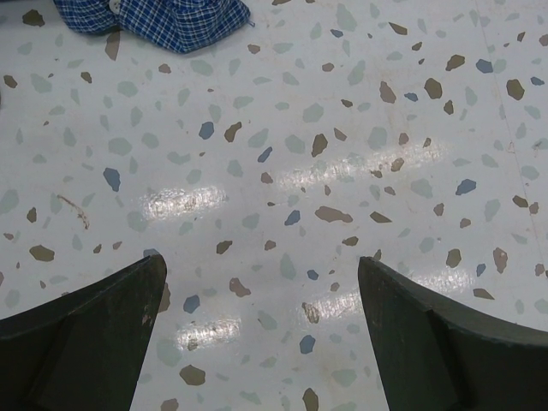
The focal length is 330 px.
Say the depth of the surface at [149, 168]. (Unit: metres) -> I'd say 0.280 m.
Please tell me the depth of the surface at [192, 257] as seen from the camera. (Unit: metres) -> 0.276 m from the camera.
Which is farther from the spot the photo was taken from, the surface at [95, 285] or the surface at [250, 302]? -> The farther one is the surface at [250, 302].
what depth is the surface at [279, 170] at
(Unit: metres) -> About 0.280 m from the camera.
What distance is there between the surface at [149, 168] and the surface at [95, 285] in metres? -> It comes to 0.194 m.
